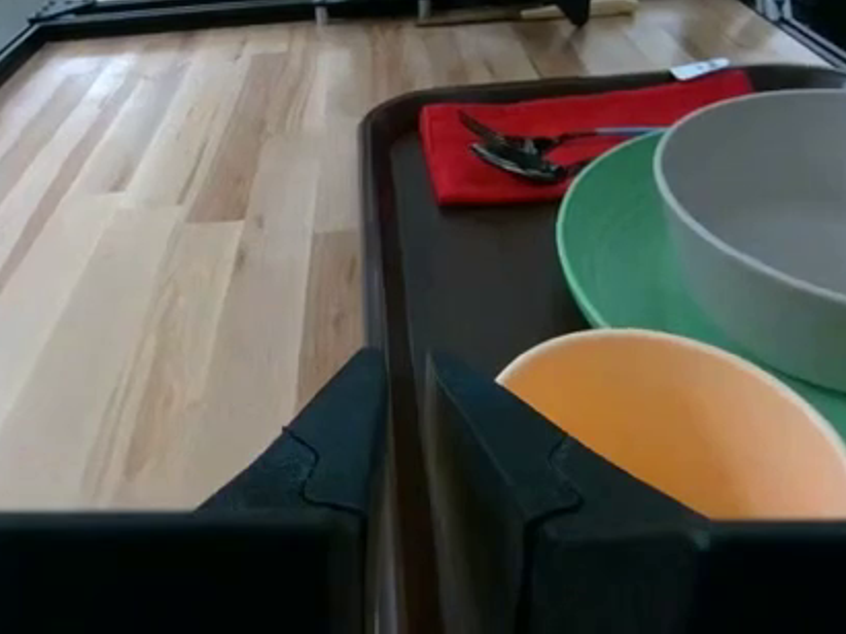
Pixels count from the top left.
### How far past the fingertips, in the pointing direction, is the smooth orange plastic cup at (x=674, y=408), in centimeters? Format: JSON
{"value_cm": 6.8}

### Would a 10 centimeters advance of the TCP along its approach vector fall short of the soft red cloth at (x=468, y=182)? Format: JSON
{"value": true}

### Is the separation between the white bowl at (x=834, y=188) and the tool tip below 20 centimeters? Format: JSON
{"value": false}

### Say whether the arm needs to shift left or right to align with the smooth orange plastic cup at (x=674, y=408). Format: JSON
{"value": "right"}

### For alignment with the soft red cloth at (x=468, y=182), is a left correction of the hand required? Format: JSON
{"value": false}

